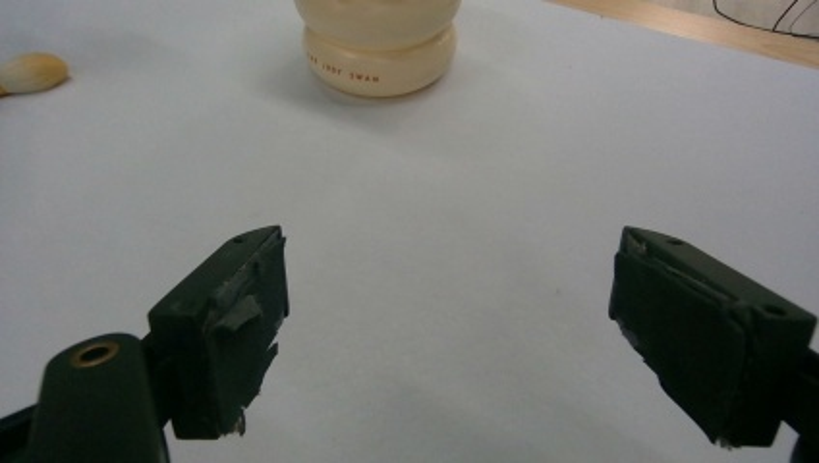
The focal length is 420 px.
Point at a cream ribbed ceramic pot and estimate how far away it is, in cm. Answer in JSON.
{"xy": [379, 43], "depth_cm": 23.6}
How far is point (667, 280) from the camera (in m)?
0.08
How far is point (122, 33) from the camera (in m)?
0.32
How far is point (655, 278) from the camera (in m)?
0.08
